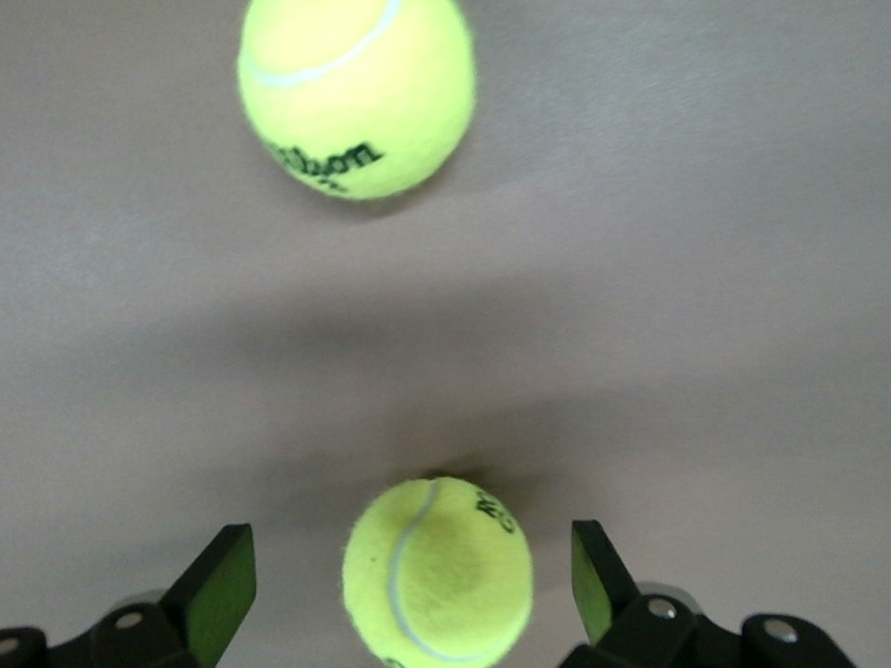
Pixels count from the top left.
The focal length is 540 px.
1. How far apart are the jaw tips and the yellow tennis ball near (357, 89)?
Approximately 12.5cm.
